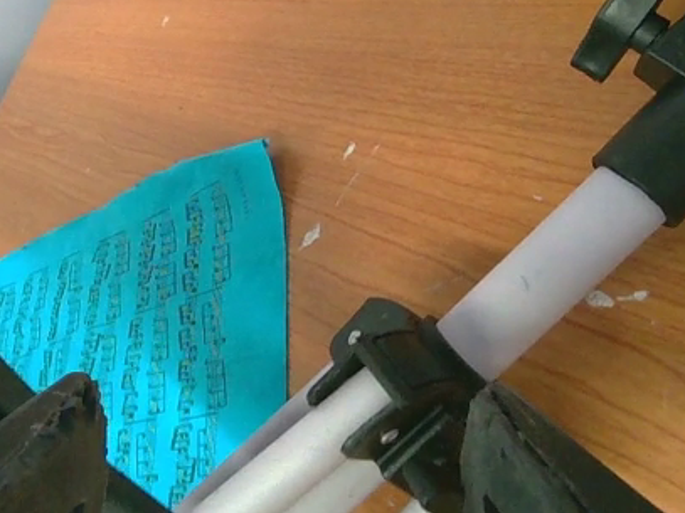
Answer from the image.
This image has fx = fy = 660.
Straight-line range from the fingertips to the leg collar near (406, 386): 51 millimeters.
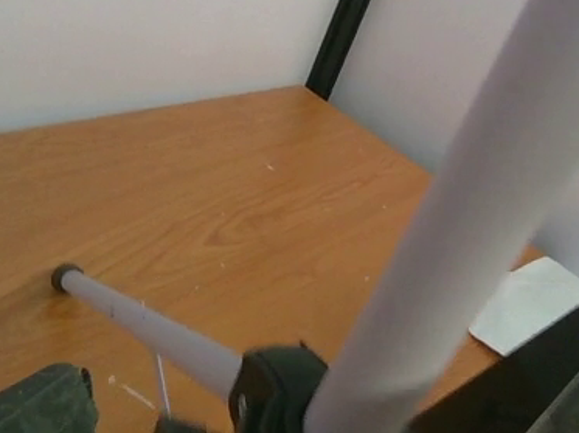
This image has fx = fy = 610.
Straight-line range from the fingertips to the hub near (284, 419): 41 millimeters.
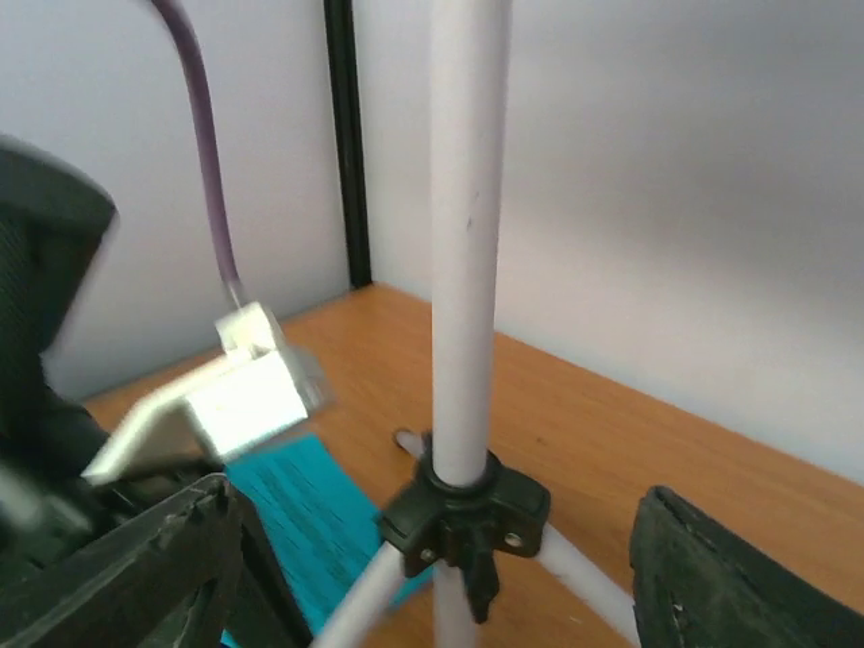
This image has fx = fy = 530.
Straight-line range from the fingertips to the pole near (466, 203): 76 millimeters.
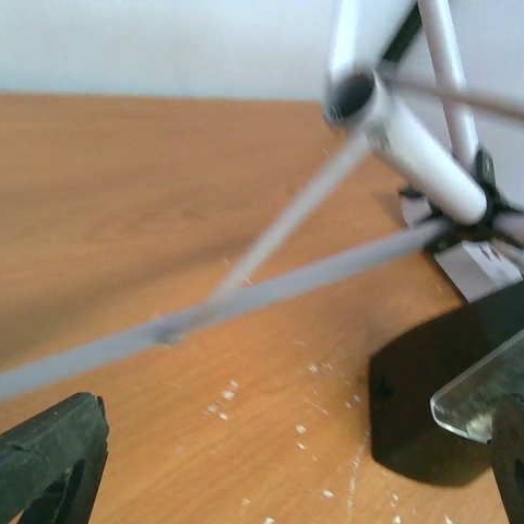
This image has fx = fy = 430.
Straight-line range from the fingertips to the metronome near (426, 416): 235 millimeters.
